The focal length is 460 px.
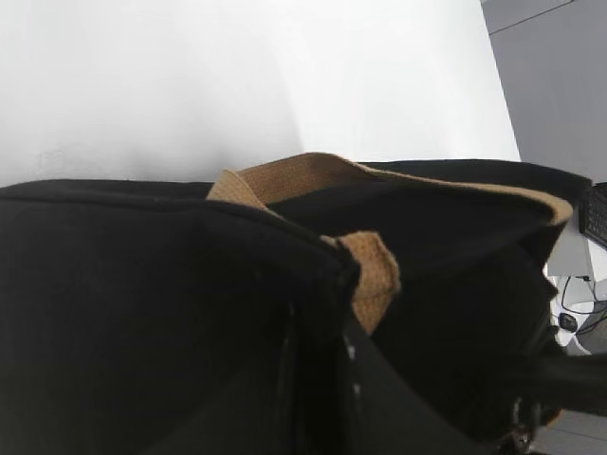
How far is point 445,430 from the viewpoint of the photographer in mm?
68

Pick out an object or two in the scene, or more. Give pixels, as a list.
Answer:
- tan strap [375,275]

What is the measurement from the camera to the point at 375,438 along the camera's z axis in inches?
2.55

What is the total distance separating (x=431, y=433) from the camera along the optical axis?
0.065m

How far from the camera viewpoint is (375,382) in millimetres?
81

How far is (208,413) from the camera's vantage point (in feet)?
0.237

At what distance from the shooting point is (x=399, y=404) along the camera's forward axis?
7.3 cm

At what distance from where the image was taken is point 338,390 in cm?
7.9
